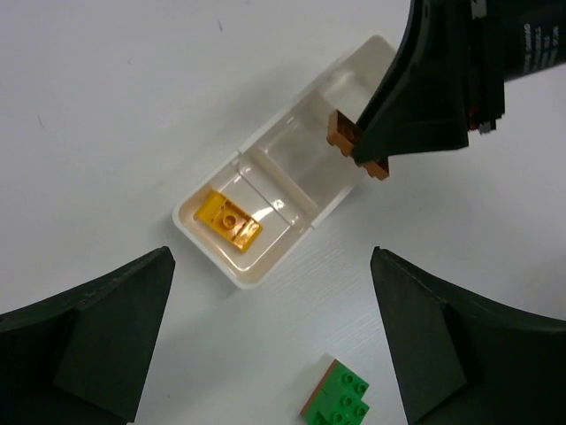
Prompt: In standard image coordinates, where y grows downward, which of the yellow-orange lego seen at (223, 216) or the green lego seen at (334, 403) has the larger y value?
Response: the green lego

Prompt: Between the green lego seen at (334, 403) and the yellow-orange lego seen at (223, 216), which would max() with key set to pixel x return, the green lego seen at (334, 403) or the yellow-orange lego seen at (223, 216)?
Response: the green lego

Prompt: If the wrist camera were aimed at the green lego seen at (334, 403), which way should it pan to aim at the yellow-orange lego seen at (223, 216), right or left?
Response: left

